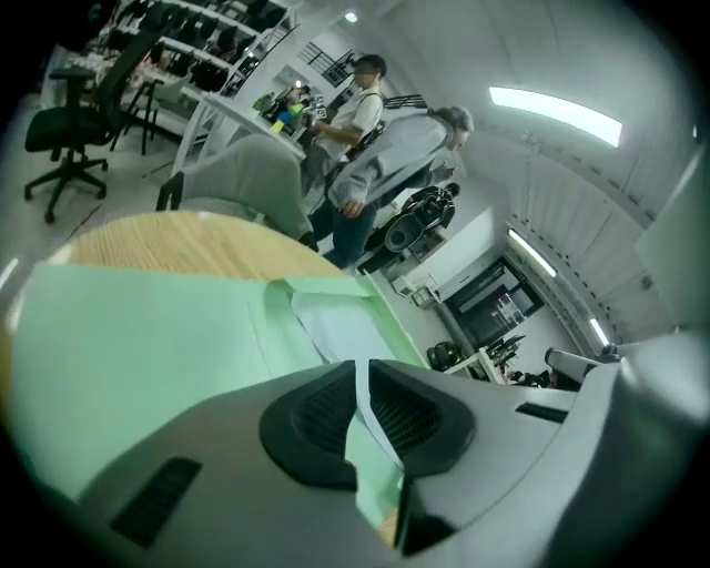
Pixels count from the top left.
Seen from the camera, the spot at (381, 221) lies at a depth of 3873mm.
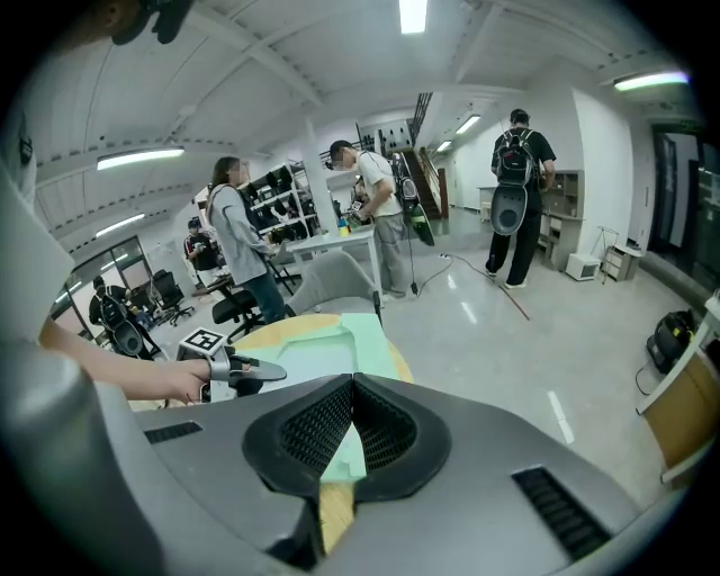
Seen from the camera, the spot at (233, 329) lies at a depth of 1883mm.
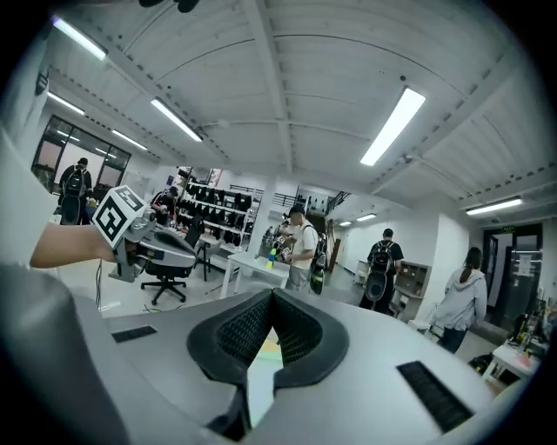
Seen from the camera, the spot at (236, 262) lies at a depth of 1585mm.
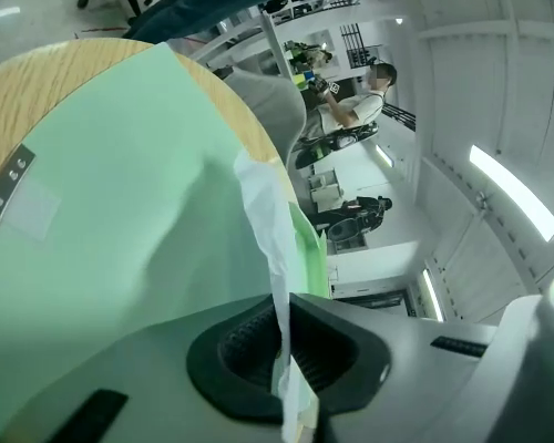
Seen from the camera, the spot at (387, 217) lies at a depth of 3248mm.
